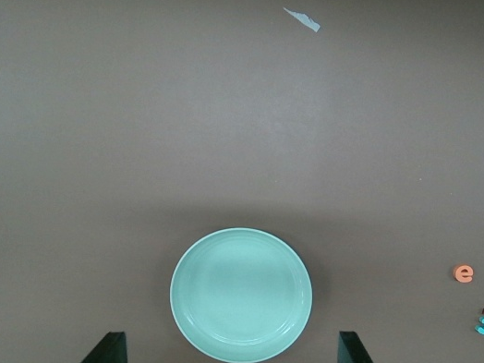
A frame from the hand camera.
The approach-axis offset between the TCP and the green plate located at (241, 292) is 0.35 meters.
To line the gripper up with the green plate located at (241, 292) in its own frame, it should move 0.01 meters to the left and 0.10 meters down.
